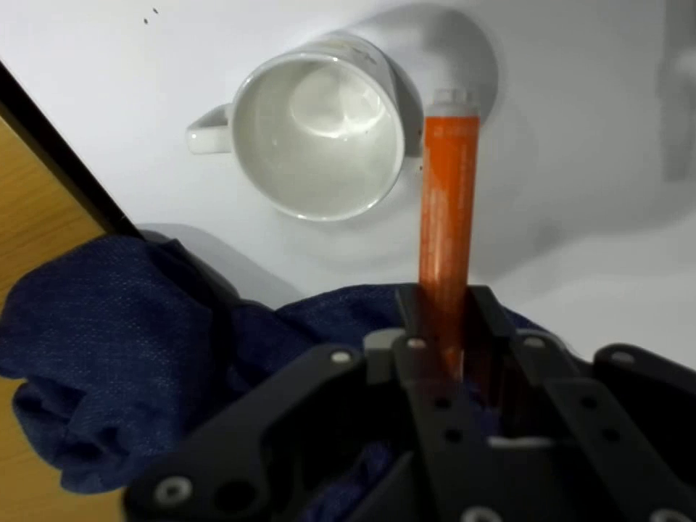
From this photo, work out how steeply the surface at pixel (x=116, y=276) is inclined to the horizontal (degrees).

Approx. 55 degrees.

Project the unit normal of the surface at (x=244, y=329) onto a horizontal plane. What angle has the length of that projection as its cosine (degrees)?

Approx. 50 degrees.

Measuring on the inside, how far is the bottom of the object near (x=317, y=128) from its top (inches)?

Approx. 3 inches.

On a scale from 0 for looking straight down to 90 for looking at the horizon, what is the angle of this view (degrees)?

Approx. 36 degrees.

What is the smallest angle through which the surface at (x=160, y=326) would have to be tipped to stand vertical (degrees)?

Approx. 19 degrees.

